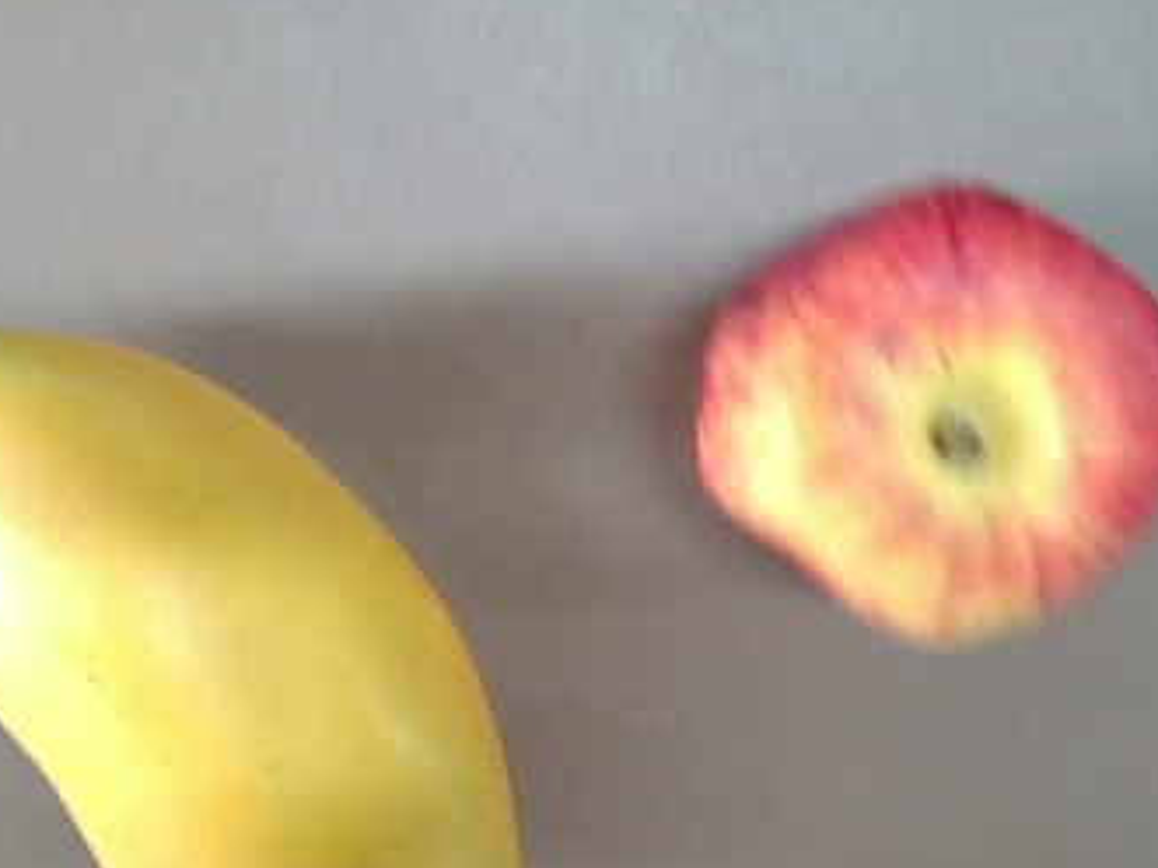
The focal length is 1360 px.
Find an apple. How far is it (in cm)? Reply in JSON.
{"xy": [946, 393], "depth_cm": 19.2}
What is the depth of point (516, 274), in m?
0.25
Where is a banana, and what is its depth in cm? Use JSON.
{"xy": [222, 659], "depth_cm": 11.1}
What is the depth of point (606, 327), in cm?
25.0
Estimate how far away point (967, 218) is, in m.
0.19
